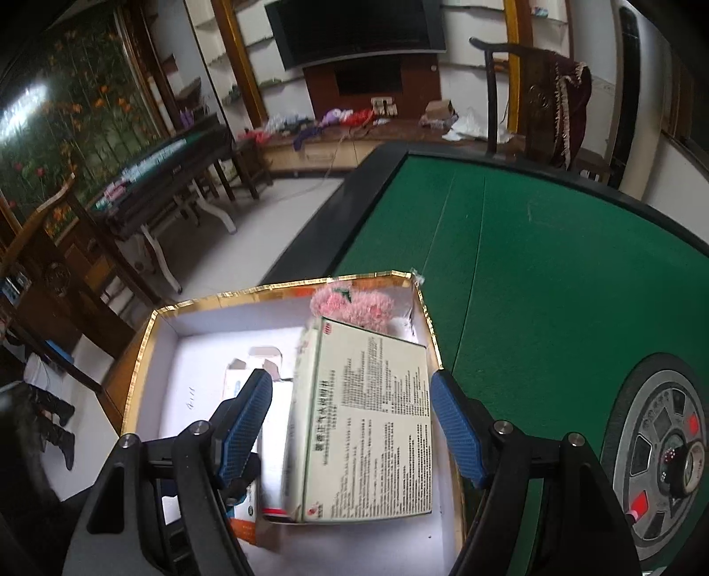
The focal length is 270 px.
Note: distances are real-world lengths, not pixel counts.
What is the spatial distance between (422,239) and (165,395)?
30.2cm

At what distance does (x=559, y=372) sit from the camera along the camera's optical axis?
0.17 metres

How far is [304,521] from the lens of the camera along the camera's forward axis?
0.09 meters

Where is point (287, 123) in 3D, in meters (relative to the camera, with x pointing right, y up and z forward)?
(-0.565, 1.567, 2.022)

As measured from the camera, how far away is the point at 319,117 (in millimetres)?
2010

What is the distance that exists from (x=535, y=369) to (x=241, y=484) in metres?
0.22

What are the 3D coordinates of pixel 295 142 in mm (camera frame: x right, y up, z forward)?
(-426, 1206, 1822)

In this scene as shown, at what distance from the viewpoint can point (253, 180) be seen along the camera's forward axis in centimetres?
203.1

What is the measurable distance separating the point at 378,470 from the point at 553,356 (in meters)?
0.17

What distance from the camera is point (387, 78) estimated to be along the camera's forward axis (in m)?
1.52

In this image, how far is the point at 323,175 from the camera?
6.679 feet

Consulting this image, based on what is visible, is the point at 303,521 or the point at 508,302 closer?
the point at 303,521

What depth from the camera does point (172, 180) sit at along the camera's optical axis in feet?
3.55

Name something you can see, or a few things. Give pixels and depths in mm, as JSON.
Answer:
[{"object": "cream medicine box", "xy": [372, 426], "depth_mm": 121}, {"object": "gold-rimmed box", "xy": [151, 350], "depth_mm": 191}, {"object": "green mahjong table", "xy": [554, 266], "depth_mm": 229}]

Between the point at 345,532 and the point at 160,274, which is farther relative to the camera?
the point at 160,274

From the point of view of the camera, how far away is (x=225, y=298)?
0.21 metres

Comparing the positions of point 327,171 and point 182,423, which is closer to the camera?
point 182,423

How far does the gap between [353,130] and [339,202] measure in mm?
1793
